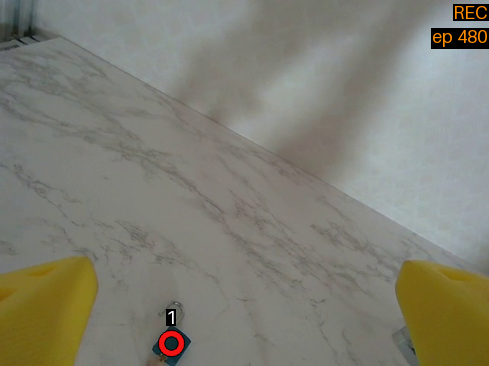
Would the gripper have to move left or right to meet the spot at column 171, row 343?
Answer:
Left
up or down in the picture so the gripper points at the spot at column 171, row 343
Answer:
Down
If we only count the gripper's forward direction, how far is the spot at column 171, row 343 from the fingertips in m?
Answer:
0.086 m
